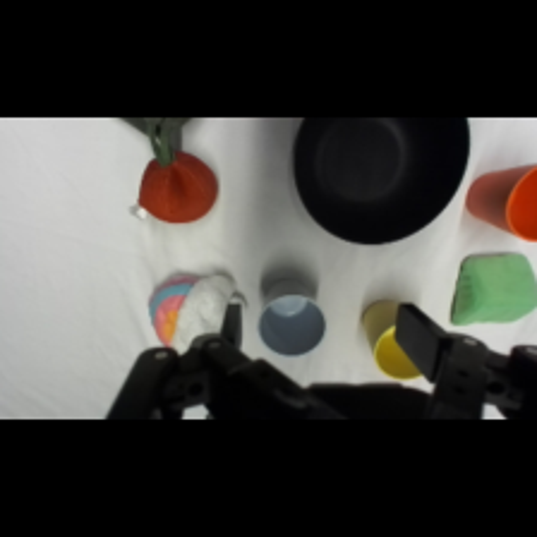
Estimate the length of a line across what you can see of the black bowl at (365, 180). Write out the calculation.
Physical size ≈ 16.7 cm
Edges: (298, 180), (461, 180)
Size in pixels = 461 - 298 = 163 px
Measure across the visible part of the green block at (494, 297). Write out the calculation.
Physical size ≈ 8.8 cm
Edges: (492, 258), (496, 322)
Size in pixels = sqrt((496 - 492)^2 + (322 - 258)^2) = 64 px
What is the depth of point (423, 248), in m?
0.384
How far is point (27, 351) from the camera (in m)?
0.445
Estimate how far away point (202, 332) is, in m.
0.355
